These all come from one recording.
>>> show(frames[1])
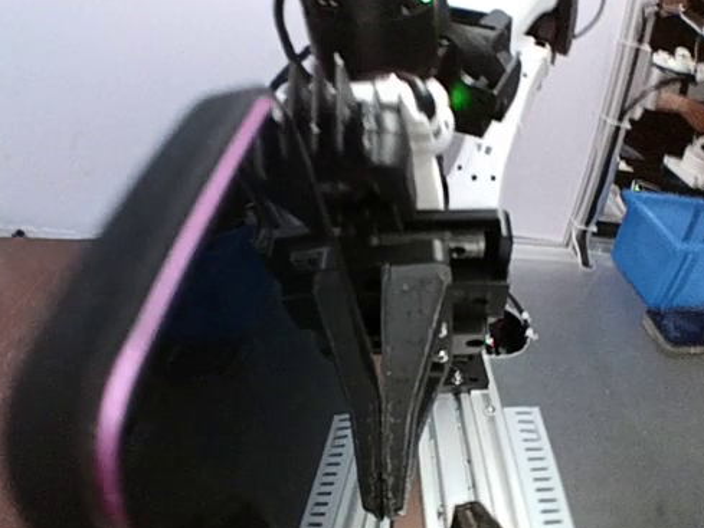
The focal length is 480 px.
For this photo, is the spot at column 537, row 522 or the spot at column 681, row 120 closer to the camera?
the spot at column 537, row 522
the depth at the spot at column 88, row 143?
approximately 64.0 cm
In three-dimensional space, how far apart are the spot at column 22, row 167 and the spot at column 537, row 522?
approximately 84.8 cm
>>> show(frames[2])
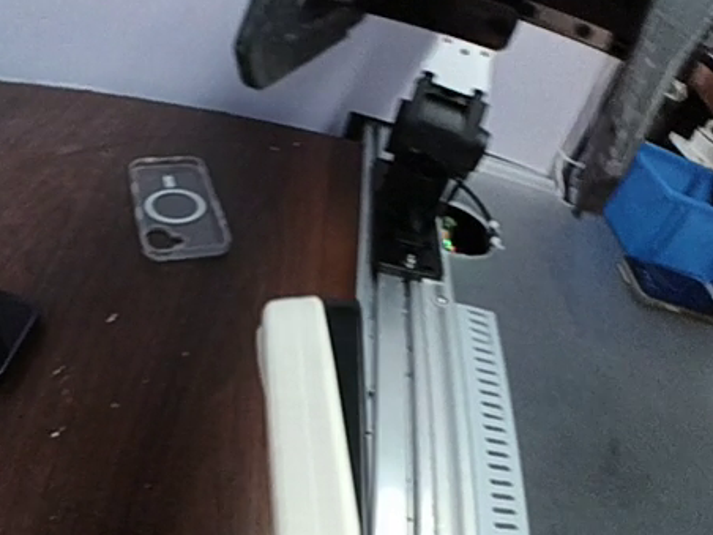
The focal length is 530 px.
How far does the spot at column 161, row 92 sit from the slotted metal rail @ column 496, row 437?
approximately 61.9 cm
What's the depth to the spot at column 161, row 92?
approximately 68.9 cm
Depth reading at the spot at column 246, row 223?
approximately 48.4 cm
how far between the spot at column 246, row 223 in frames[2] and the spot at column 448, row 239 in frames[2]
approximately 20.6 cm
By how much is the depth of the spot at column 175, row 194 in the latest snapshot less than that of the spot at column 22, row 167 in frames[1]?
17.0 cm
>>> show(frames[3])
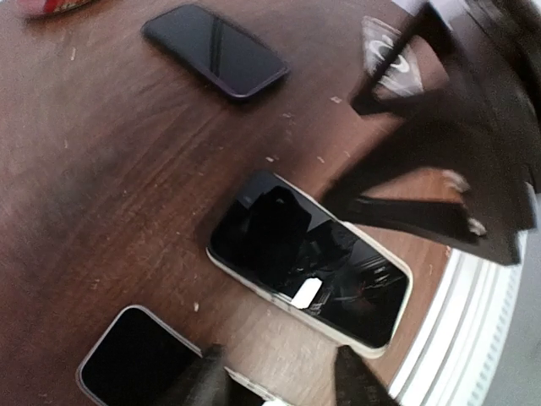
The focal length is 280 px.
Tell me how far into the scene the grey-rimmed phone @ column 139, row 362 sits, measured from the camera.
approximately 14.3 cm
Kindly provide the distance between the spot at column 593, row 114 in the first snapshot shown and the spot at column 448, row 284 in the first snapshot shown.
approximately 59.2 cm
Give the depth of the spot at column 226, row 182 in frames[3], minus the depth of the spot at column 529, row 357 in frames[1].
-30.8 cm
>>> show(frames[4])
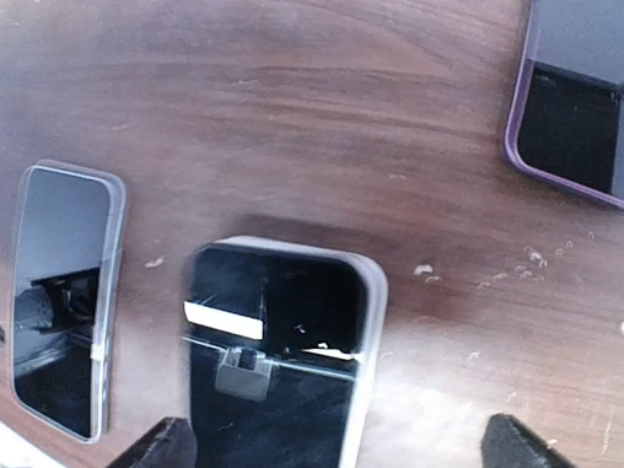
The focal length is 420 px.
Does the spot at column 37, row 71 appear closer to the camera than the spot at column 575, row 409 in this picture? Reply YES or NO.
NO
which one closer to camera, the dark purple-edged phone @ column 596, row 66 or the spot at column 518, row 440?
the spot at column 518, row 440
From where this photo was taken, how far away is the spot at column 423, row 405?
approximately 16.7 cm
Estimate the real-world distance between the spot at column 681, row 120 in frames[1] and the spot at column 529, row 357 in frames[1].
approximately 99.0 cm
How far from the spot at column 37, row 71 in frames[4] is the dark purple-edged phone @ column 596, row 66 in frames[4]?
approximately 29.2 cm
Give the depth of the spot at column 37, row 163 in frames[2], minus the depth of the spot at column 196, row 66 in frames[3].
25.4 cm
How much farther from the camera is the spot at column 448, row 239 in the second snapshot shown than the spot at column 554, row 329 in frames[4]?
38.9 cm
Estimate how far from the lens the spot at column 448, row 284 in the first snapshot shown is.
approximately 15.2 cm
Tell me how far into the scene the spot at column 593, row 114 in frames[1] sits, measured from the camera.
approximately 60.6 cm
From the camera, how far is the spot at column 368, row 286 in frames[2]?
approximately 46.1 cm
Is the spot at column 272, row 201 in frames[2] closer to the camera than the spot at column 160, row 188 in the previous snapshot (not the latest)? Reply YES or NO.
NO
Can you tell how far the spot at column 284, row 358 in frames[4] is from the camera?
approximately 15.6 cm
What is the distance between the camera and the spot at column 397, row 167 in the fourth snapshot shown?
approximately 16.5 cm
